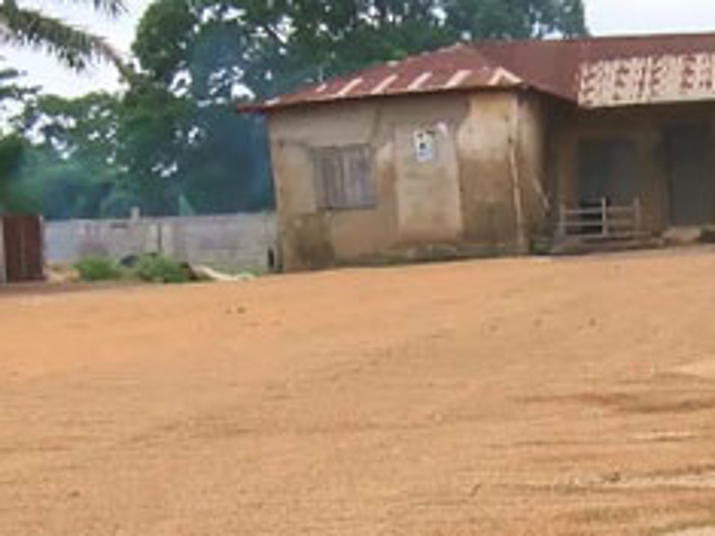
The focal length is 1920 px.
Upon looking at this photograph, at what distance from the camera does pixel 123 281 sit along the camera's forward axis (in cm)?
3174

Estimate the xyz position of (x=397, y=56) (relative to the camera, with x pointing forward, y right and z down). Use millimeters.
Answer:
(49469, 1027, -5428)

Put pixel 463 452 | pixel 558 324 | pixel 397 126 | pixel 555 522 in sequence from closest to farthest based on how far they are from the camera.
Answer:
pixel 555 522, pixel 463 452, pixel 558 324, pixel 397 126

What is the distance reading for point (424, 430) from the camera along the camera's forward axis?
736 cm

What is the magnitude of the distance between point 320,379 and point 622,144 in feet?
83.2

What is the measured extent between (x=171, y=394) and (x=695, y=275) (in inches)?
473

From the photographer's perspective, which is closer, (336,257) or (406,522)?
(406,522)

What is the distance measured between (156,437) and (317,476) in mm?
1497

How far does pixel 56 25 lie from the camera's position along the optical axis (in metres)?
31.7

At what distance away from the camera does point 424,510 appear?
17.9 feet

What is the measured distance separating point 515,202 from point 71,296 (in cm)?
997

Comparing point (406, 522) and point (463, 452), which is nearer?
point (406, 522)

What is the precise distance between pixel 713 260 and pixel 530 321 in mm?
11997

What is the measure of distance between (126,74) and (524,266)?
10185 mm

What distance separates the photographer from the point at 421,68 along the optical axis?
34031 millimetres

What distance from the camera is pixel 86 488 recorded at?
6.27 m

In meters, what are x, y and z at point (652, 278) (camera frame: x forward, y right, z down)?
(20.28, 3.14, 0.11)

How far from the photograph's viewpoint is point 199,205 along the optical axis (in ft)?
182

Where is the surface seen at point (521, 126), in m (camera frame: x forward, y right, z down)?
(32.10, 2.75, -2.37)

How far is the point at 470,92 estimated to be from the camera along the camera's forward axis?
31.8m

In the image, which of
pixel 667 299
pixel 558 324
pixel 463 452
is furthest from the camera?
pixel 667 299

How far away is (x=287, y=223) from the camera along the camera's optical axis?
34.3 m

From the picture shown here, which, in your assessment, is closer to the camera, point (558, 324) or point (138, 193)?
point (558, 324)
